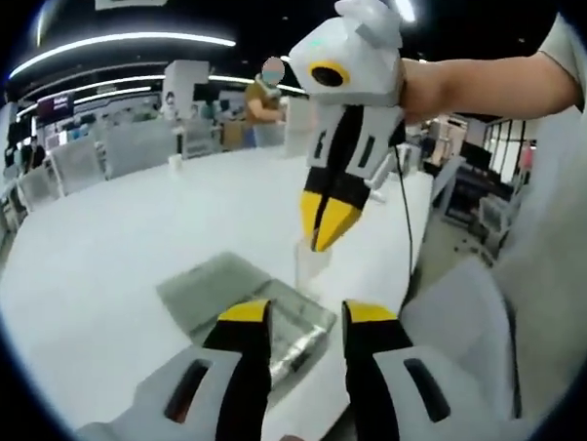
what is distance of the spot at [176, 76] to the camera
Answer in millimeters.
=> 3239
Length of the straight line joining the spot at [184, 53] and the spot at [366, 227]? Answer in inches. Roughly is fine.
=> 201
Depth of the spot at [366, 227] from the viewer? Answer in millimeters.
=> 566
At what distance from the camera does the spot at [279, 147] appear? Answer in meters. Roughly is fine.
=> 1.53
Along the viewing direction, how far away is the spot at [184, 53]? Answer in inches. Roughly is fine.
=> 116
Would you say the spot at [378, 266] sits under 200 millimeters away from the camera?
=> no
